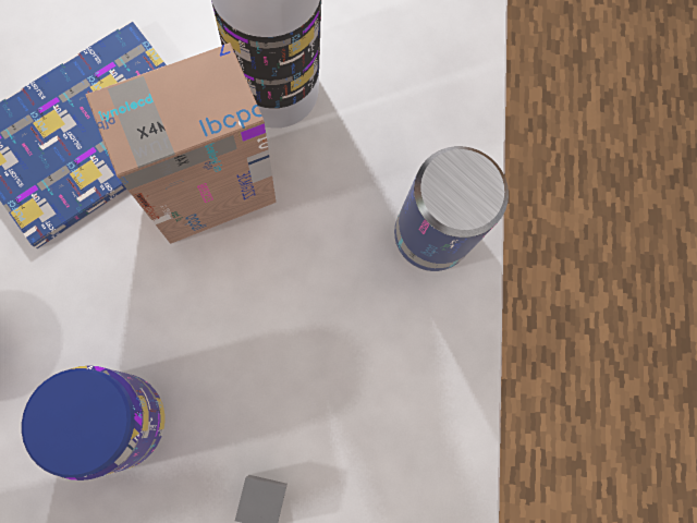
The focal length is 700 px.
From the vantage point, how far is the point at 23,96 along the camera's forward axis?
0.59 metres

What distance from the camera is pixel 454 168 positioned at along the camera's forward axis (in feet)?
1.58

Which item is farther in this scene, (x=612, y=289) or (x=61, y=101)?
(x=612, y=289)

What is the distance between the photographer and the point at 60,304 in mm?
568

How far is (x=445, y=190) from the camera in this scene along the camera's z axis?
0.48 metres

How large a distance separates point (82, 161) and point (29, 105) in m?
0.07

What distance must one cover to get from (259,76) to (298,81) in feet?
0.11

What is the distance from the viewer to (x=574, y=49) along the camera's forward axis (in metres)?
1.68

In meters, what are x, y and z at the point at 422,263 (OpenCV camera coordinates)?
(0.060, 0.001, 0.568)

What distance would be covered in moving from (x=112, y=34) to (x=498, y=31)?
34.5cm

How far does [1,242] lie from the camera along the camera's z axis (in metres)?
0.58

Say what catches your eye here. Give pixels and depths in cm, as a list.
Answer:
- can (450, 207): 47.6 cm
- box (187, 142): 42.7 cm
- book (64, 137): 58.6 cm
- jar (92, 423): 44.9 cm

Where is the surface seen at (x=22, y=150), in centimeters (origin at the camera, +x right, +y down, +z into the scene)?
(-27.1, -9.2, 58.1)

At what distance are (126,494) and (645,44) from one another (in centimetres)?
161.3

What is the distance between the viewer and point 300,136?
611 millimetres

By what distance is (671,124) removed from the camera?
1646 millimetres

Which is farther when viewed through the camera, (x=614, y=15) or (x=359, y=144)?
(x=614, y=15)

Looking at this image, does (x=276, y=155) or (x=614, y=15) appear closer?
(x=276, y=155)
